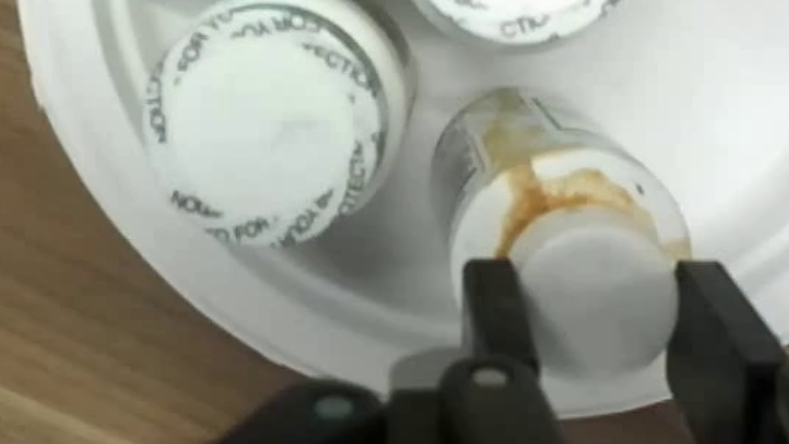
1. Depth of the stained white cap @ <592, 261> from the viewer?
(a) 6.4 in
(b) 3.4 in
a
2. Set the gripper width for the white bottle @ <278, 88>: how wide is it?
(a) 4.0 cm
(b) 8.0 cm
a
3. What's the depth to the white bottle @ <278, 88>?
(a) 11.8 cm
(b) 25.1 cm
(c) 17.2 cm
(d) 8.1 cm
c
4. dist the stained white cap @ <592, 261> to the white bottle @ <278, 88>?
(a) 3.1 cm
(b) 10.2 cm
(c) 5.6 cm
c
